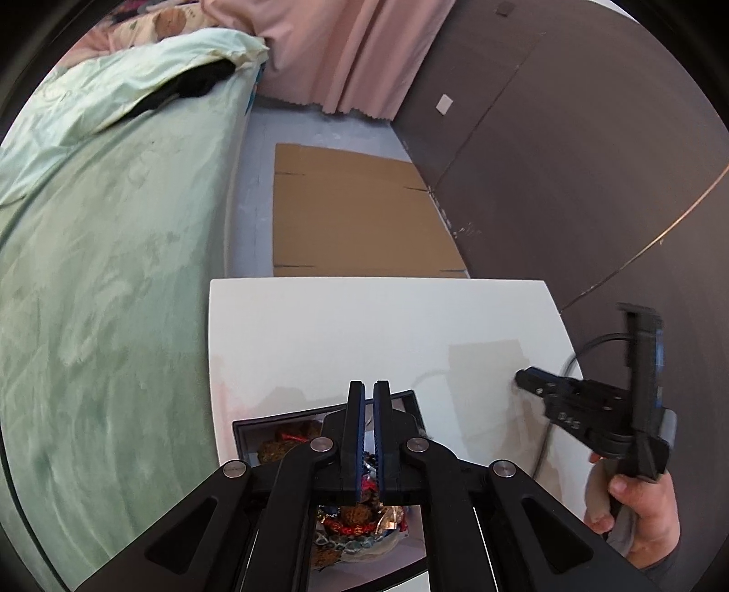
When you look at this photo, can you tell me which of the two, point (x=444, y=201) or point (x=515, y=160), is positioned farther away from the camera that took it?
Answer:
Point (x=444, y=201)
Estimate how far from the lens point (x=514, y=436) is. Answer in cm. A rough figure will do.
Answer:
24 cm
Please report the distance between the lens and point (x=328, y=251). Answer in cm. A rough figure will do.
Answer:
84 cm
